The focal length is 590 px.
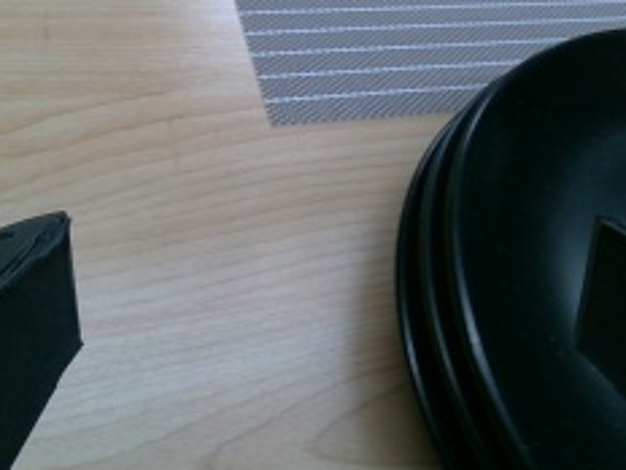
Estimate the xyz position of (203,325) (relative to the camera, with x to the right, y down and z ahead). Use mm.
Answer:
(-32, 26, 171)

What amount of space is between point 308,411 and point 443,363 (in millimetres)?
47

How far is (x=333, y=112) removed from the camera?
22.3 centimetres

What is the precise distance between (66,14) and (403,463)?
203 millimetres

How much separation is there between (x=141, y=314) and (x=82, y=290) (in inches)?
0.75

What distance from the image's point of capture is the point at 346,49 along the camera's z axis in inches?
9.59

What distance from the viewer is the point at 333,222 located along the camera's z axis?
0.650 ft

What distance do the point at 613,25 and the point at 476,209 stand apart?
194 millimetres

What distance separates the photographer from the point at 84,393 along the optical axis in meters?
0.154

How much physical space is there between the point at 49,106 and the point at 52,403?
0.105m

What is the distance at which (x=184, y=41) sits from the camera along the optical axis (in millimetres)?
229

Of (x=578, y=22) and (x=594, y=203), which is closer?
(x=594, y=203)

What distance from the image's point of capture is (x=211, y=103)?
0.702 feet

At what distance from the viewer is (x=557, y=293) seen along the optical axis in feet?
0.552

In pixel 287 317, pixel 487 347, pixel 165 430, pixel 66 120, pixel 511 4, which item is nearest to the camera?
pixel 487 347

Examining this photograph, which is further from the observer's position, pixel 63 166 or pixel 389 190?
pixel 389 190

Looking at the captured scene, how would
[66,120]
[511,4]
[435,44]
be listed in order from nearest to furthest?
[66,120]
[435,44]
[511,4]

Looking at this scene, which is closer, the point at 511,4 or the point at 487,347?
the point at 487,347

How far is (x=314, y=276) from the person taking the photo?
18.6 cm

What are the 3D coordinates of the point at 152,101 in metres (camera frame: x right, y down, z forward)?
(-0.059, -0.049, 0.210)

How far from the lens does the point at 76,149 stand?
0.193m

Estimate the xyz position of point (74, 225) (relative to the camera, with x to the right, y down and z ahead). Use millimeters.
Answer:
(-75, -3, 178)

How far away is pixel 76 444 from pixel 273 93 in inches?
5.48
